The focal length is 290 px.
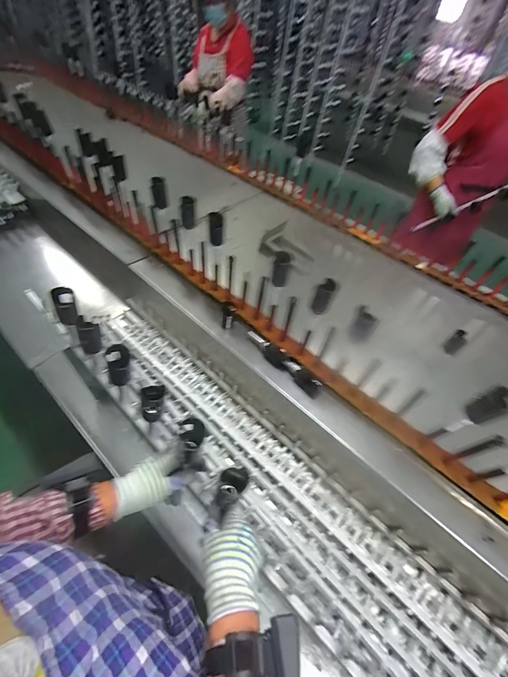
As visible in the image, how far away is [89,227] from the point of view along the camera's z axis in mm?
1043

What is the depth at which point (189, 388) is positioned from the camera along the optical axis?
0.80m

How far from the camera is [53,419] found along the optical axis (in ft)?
5.52

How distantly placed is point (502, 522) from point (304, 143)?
2578 millimetres

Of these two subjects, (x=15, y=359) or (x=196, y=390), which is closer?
(x=196, y=390)

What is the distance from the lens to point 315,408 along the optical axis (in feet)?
2.25

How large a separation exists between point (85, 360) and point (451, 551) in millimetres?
876

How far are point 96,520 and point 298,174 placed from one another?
1.24 meters

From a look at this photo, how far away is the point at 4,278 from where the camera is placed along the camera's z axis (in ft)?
3.31

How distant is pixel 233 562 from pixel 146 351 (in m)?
0.63

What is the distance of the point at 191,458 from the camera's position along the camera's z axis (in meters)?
0.46

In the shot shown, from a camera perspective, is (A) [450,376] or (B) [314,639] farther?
(A) [450,376]

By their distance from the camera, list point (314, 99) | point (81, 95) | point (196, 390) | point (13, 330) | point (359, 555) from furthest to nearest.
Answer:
point (314, 99) → point (81, 95) → point (13, 330) → point (196, 390) → point (359, 555)

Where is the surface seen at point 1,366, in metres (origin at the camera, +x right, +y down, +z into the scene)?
(-1.390, 0.154, 1.595)

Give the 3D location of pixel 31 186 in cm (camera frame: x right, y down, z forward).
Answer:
(-84.4, -57.7, 110.1)

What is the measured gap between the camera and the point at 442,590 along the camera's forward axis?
601mm

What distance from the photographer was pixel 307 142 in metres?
2.27

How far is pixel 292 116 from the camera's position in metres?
2.29

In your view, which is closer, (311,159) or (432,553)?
(432,553)

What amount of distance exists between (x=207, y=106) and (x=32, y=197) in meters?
1.13

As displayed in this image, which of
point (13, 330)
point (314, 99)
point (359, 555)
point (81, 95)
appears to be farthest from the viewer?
point (314, 99)

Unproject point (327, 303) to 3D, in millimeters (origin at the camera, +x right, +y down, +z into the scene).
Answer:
(147, -70, 578)

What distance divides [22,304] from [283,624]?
1.17m
